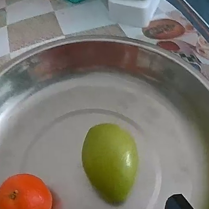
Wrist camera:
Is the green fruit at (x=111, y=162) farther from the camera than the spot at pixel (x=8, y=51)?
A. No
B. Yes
A
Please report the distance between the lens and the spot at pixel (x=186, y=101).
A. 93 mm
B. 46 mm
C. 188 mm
C
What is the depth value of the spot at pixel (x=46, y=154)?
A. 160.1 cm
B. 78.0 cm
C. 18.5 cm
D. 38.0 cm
C
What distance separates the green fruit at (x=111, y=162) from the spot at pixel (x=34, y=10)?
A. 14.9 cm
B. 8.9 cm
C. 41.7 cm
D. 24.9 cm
D
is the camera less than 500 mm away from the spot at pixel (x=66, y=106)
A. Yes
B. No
A
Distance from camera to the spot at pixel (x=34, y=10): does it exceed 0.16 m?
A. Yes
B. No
A
